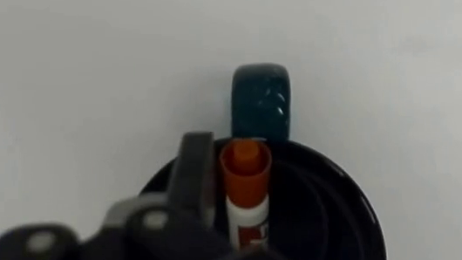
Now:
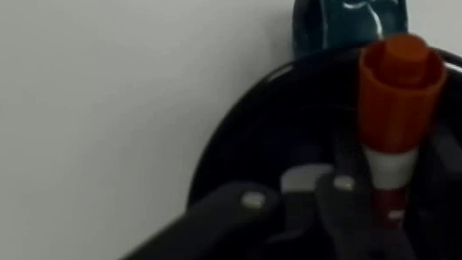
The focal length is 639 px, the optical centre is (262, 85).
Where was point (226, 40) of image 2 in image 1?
[187, 97]
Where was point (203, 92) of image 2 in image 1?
[167, 136]
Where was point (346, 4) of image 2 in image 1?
[247, 98]
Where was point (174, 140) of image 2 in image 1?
[143, 169]
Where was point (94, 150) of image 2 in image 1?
[84, 173]
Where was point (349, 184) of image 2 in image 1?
on the gripper
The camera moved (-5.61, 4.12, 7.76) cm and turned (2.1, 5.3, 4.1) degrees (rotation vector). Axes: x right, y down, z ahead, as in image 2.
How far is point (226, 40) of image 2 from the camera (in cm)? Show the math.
Match in image 1: (187, 97)
Lens distortion: small
Without the rotation = (187, 97) rotated by (-2.1, -5.3, -4.1) degrees = (128, 128)
Shift in x = 128 - 226 = -98 px
Pixels from centre = 128 - 262 = -134 px
Depth = (focal length · move right - pixels from centre · move ahead) / shift = (639 · (-5.61) - (-134) · 7.76) / (-98) = (-3584.79 - (-1039.84)) / (-98) = -2544.95 / (-98) = 26.0 cm
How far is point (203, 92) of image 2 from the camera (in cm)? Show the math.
Match in image 1: (167, 136)
Lens distortion: small
Without the rotation = (167, 136) rotated by (-2.1, -5.3, -4.1) degrees = (110, 170)
Shift in x = 110 - 203 = -93 px
Pixels from centre = 110 - 262 = -152 px
Depth = (focal length · move right - pixels from centre · move ahead) / shift = (639 · (-5.61) - (-152) · 7.76) / (-93) = (-3584.79 - (-1179.52)) / (-93) = -2405.27 / (-93) = 25.9 cm
